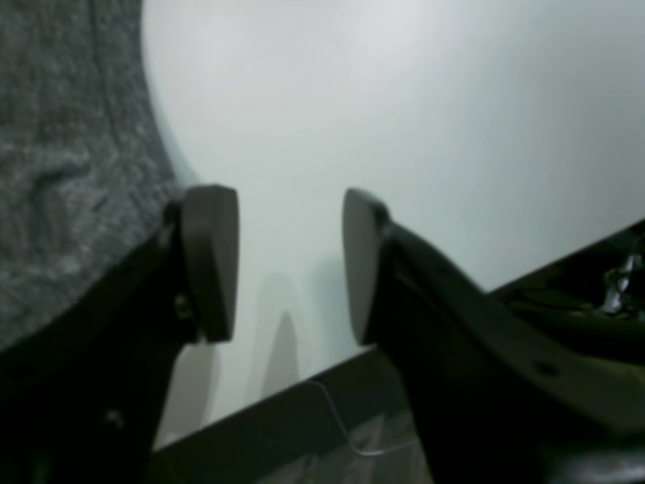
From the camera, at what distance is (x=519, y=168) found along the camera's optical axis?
22.8 cm

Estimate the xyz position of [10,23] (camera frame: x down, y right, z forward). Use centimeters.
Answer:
(-8.6, -12.2, 13.2)

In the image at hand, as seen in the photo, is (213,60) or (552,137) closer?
(213,60)

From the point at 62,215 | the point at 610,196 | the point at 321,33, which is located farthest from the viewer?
the point at 610,196

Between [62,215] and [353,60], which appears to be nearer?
[62,215]

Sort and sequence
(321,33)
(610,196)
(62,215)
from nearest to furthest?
(62,215) → (321,33) → (610,196)

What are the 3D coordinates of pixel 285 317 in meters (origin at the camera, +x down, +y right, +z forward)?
(0.035, -0.018, 0.171)

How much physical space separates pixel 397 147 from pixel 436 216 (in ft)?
0.139

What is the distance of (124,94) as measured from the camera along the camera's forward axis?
0.147 m

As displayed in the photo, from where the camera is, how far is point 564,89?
24.7 centimetres

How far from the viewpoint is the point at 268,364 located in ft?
0.546

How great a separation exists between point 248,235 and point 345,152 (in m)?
0.064

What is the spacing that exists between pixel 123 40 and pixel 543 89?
23.7 cm

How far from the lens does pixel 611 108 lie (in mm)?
265

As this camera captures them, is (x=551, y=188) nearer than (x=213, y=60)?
No

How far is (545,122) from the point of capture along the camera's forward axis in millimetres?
239

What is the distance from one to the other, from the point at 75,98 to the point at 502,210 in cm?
22.1

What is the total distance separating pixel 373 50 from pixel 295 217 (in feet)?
0.322

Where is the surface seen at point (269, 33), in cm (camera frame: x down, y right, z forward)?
(-10.0, -2.6, 17.5)

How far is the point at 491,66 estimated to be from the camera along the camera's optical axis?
224 mm

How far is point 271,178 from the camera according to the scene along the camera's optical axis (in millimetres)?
173

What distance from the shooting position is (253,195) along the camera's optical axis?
16.9cm

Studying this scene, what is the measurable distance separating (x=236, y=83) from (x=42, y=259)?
112mm
